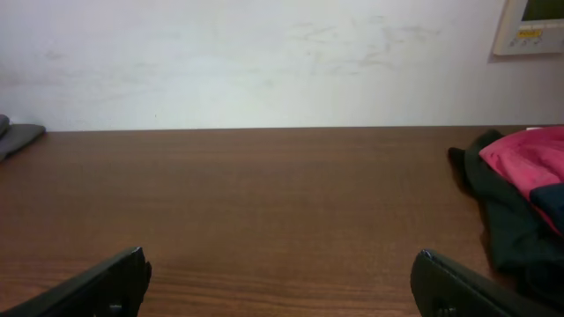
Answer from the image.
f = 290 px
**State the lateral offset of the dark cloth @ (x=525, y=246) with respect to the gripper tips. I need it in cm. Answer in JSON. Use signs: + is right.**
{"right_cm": 25.3}

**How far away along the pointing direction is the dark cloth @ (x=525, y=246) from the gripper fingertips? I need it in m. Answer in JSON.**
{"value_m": 0.159}

